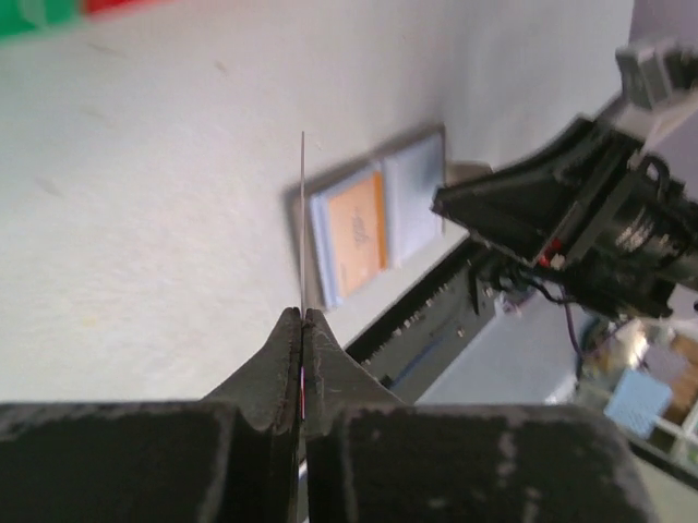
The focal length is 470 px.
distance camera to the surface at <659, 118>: 31.1 cm
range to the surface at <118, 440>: 3.0 cm
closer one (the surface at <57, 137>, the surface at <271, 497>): The surface at <271, 497>
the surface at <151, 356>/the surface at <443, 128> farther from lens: The surface at <443, 128>
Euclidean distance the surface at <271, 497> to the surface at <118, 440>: 3.1 cm
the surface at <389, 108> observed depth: 34.1 cm
